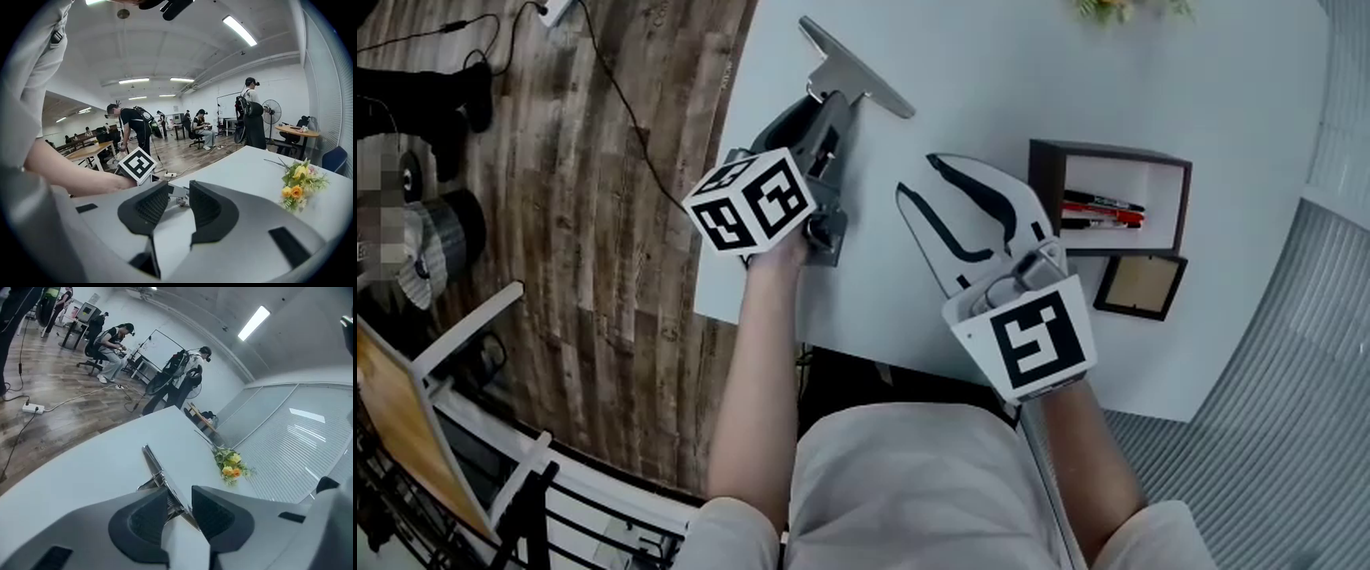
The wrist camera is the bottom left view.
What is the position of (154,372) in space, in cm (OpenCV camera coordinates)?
(-81.3, -204.7, 349.6)

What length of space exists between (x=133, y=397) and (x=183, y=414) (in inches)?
78.56

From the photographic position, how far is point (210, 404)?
3.574 metres

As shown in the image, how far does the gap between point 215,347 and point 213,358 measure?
46.0cm

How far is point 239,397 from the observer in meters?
2.877

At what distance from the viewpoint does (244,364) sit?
2.729 m

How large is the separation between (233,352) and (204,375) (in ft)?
4.160

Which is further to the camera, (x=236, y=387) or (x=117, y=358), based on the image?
(x=236, y=387)

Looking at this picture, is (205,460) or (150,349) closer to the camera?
(205,460)

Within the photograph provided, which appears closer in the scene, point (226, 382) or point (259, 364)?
point (259, 364)

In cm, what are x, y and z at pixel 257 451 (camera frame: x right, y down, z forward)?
(98.2, 26.6, 101.5)

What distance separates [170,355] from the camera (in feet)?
8.872

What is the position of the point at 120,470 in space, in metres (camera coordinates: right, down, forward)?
(-0.080, 0.058, 0.125)

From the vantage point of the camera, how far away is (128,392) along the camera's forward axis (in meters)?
2.260

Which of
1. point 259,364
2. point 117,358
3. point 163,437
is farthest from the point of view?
point 259,364

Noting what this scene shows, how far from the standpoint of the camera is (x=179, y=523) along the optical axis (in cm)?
11.2

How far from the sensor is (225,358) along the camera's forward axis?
3100mm

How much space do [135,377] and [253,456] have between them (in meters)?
4.334

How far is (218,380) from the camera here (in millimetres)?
3328

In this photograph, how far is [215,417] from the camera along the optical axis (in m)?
3.313

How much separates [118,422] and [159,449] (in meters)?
1.402

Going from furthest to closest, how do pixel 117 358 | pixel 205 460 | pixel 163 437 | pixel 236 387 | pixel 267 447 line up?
1. pixel 236 387
2. pixel 117 358
3. pixel 267 447
4. pixel 205 460
5. pixel 163 437

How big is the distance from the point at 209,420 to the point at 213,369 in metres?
2.287
